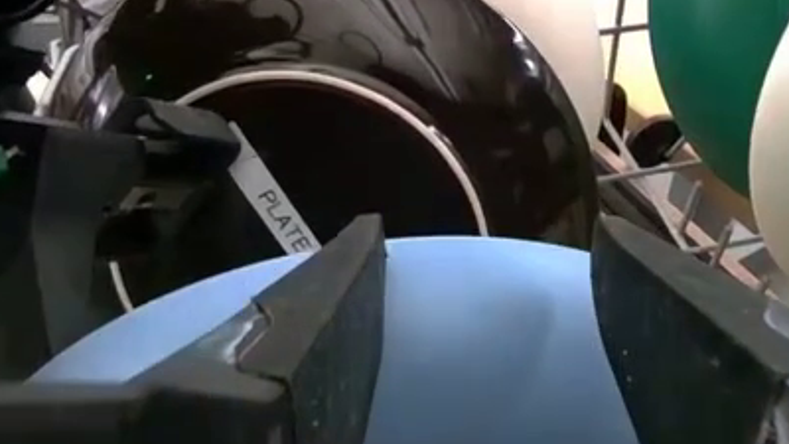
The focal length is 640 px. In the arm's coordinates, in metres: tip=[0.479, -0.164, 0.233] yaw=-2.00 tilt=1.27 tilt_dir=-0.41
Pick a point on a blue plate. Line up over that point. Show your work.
Blue plate: at (500, 419)
Where the gripper would land: (493, 286)
Gap right in the image ≈ 0.000 m
Gap up in the image ≈ -0.013 m
Image right, in the arm's axes = (cos(yaw), sin(yaw)) = (cos(-2.00), sin(-2.00)) = (-0.416, -0.909)
Image up, in the arm's axes = (-sin(yaw), cos(yaw)) = (0.909, -0.416)
Move = gap right × image right + gap up × image up = 0.000 × (-0.416, -0.909) + (-0.013) × (0.909, -0.416) = (-0.012, 0.005) m
Goal = tip + move = (0.479, -0.164) + (-0.012, 0.005) = (0.467, -0.159) m
Length of the move = √((-0.012)² + 0.005²) = 0.013 m
Lined up to begin with (within 0.02 m)? 0.013 < 0.02, so yes
